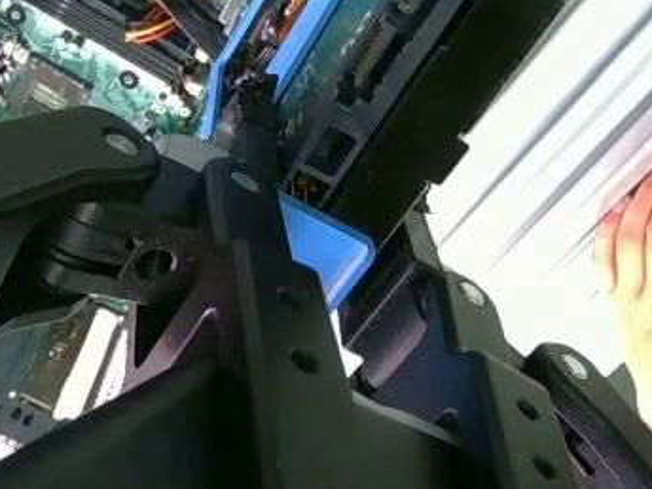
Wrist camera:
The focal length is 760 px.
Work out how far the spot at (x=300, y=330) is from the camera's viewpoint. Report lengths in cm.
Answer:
8.6 cm
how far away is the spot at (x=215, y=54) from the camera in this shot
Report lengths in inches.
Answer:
14.2 in
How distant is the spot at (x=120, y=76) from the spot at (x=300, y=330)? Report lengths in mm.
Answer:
392 mm
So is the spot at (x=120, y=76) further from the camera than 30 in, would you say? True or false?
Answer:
false
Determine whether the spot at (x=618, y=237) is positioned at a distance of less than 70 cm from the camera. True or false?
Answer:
true
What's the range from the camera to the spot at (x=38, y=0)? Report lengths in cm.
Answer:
41.2 cm
